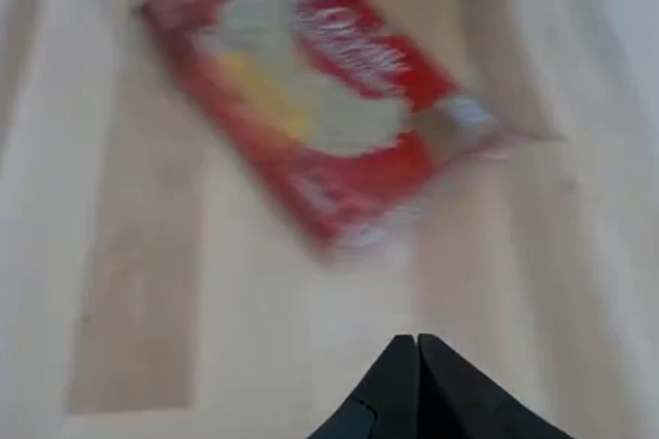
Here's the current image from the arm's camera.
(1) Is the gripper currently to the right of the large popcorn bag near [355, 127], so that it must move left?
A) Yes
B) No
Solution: A)
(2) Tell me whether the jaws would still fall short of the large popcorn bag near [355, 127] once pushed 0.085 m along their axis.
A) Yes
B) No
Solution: A)
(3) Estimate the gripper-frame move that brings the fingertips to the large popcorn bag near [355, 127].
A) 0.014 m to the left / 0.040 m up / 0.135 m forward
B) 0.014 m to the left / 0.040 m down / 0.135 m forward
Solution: A)
